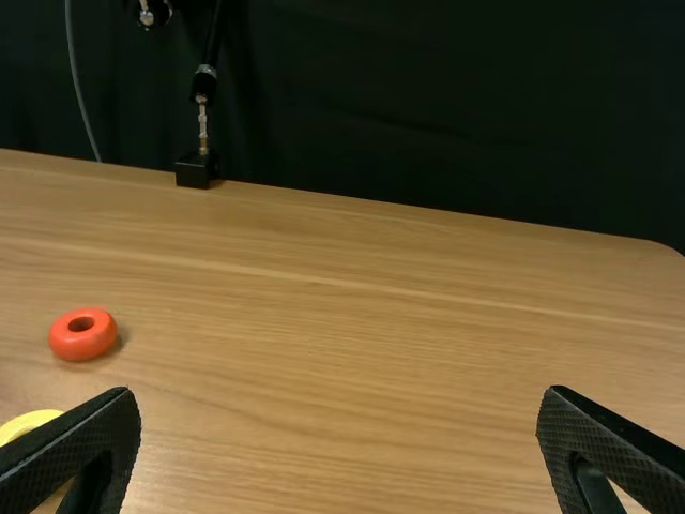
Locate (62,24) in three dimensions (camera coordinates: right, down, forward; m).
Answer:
(-0.413, -0.356, 0.622)

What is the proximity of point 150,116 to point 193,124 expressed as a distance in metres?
0.072

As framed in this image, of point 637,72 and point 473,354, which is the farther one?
point 637,72

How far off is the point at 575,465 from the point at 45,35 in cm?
83.3

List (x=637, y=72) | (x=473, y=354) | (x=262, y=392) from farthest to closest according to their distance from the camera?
(x=637, y=72) → (x=473, y=354) → (x=262, y=392)

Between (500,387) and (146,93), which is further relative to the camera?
(146,93)

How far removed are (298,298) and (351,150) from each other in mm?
372

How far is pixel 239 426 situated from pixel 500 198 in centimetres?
58.3

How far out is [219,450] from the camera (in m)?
0.250

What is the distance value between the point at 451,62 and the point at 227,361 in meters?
0.531

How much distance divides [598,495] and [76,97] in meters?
0.821

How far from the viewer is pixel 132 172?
0.601m

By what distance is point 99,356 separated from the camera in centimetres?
29.7

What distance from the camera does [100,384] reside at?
11.02 inches

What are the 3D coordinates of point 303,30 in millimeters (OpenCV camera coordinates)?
(-48, -338, 611)

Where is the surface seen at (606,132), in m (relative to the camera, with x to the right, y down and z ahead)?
(0.409, -0.192, 0.622)

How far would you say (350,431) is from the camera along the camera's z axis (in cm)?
27.3

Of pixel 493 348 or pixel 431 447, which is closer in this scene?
pixel 431 447

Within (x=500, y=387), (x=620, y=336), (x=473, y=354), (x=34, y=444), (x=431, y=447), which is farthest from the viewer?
(x=620, y=336)

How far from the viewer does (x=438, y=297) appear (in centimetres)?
42.1

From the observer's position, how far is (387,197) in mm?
717

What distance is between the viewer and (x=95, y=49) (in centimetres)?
63.4

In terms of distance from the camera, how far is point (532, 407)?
1.015 ft
